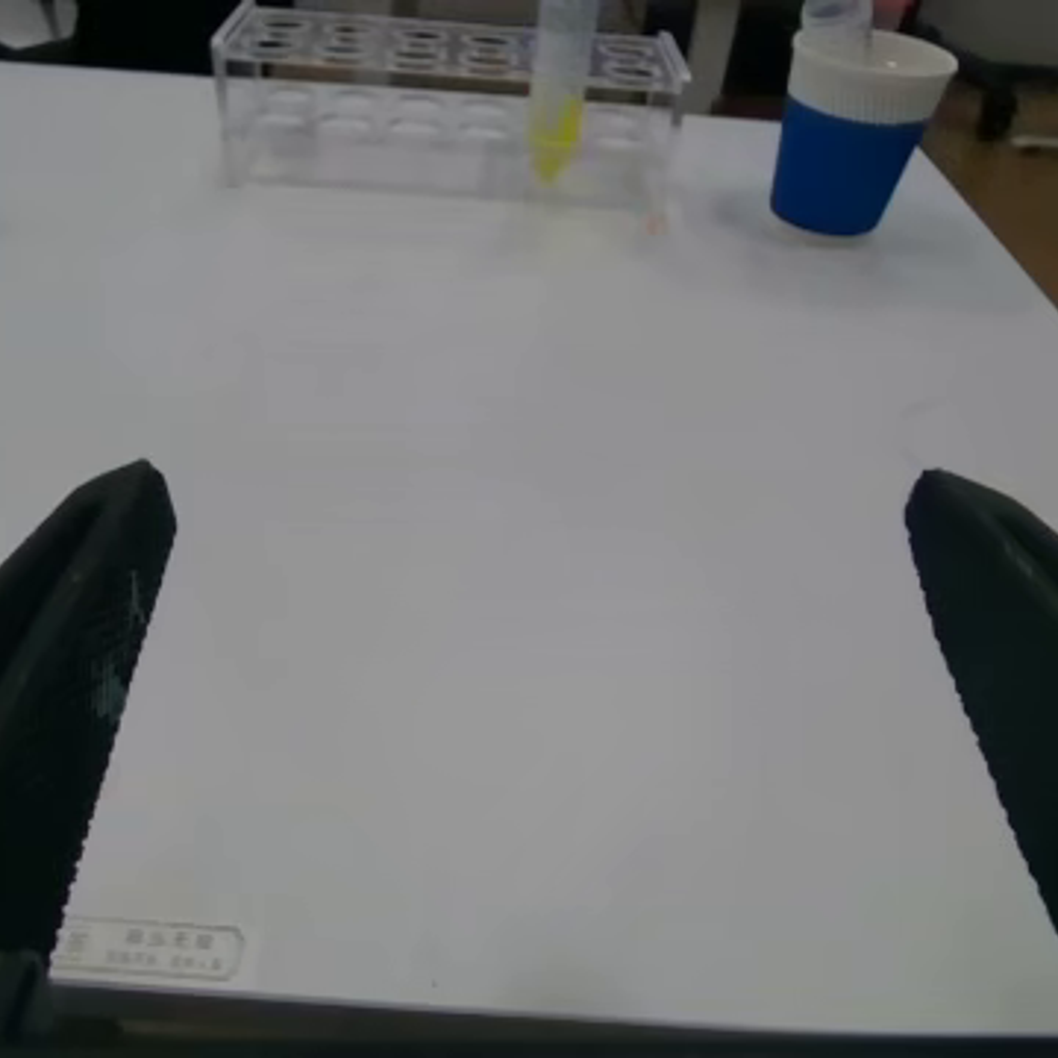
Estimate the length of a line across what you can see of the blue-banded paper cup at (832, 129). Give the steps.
Actual span ≈ 6.6 cm
Opposite edges: (782, 122), (919, 142)
Apparent span = √((919 − 782)² + (142 − 122)²) = 138 px
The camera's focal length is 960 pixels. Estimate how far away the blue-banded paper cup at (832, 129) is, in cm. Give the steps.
Depth = focal length × actual span / apparent span = 960 × 6.6 / 138 = 45.9 cm
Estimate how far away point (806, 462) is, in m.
0.37
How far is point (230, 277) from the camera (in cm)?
43.9
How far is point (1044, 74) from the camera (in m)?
3.10
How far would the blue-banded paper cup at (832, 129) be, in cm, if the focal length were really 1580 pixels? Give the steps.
Depth = focal length × actual span / apparent span = 1580 × 6.6 / 138 = 75.6 cm
